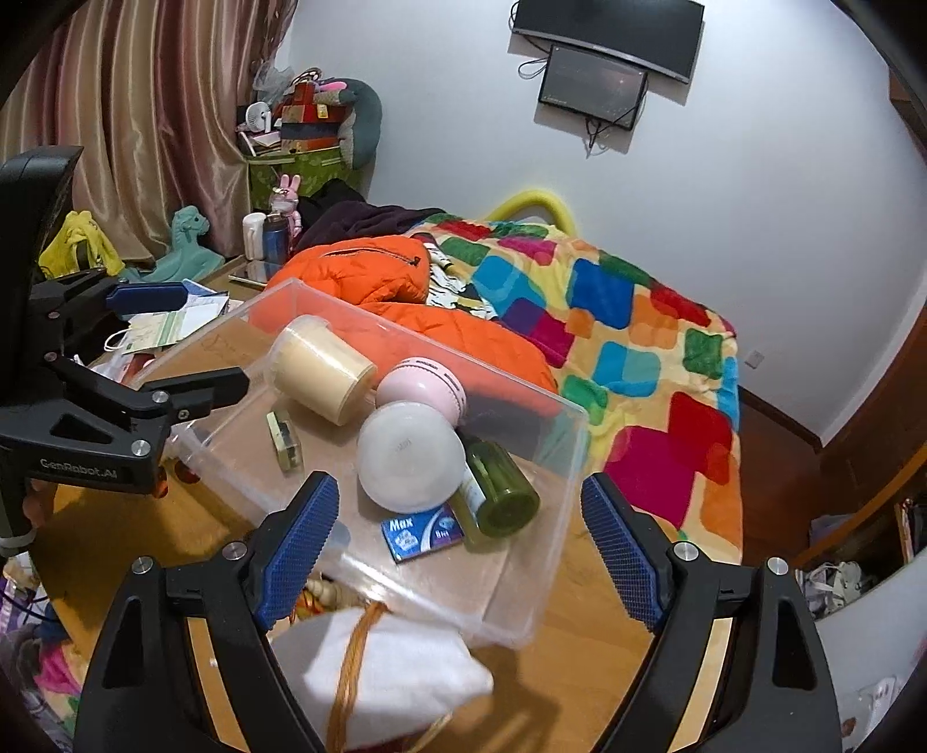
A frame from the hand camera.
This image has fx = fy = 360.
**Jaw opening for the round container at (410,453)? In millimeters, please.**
Around 64 mm

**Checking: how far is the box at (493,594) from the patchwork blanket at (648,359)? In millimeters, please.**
Around 561 mm

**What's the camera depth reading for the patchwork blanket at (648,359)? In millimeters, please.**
Around 606 mm

